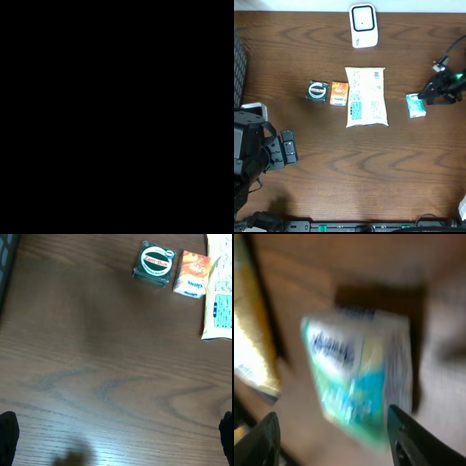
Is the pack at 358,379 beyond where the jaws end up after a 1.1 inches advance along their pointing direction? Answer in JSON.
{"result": false}
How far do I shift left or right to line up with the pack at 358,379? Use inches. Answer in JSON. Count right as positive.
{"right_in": 0.6}
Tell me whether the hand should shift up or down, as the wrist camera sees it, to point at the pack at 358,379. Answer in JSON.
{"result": "up"}
